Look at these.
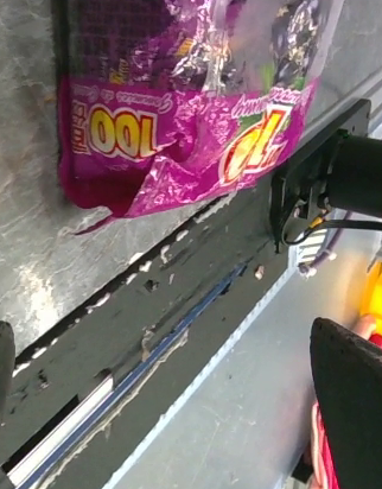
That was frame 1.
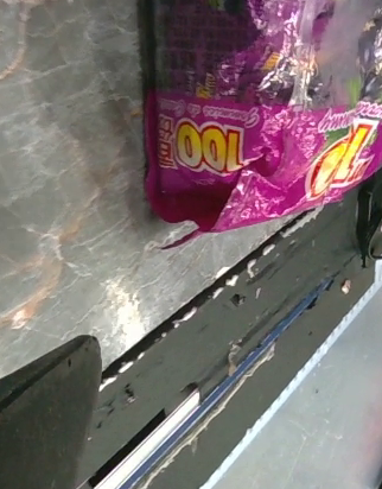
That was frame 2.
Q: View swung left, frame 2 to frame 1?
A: no
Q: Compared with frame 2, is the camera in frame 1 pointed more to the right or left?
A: right
